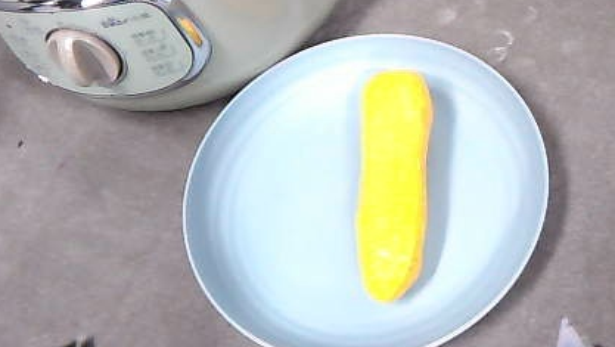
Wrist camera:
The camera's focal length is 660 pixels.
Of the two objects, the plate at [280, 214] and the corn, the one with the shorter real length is the corn.
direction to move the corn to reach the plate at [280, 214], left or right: left
